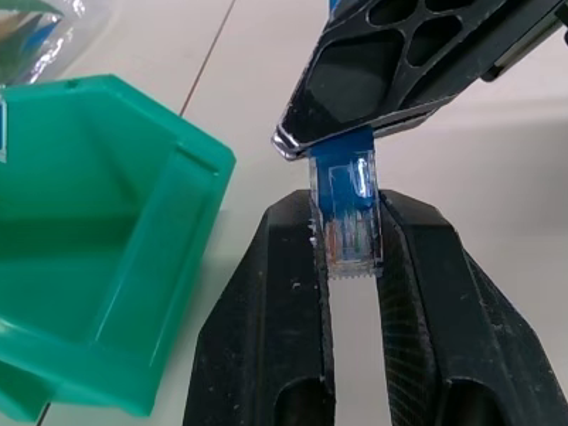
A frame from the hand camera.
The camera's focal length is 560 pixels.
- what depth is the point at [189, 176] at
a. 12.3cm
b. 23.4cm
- b.
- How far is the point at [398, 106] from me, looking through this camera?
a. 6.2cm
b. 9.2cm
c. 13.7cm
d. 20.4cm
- b.
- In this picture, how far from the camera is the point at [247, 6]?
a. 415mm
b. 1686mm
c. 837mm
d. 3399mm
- a.
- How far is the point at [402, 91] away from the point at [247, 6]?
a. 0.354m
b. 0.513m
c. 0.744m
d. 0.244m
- a.
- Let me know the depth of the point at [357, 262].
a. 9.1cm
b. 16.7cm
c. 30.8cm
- a.
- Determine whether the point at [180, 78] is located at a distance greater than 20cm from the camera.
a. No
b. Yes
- b.
